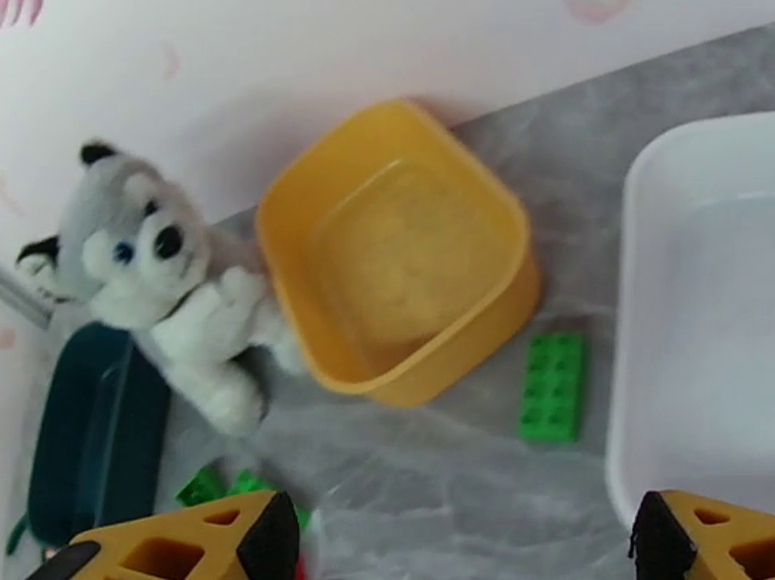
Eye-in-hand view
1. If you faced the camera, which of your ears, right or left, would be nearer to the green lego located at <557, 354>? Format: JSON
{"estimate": "left"}
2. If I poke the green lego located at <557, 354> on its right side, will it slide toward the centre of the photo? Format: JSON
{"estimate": "yes"}
